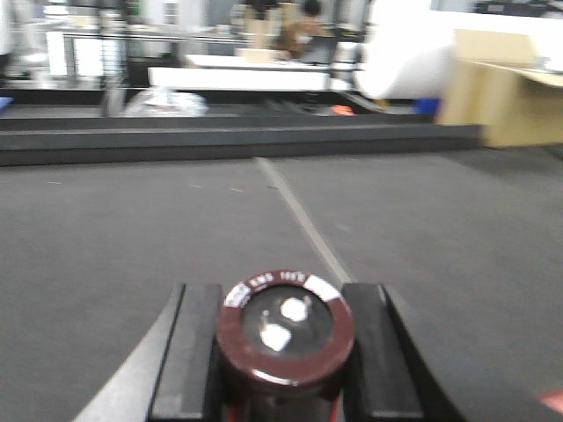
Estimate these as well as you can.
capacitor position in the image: (286, 324)
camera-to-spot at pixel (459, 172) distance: 1137 mm
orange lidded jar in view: no
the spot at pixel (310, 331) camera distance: 94 mm
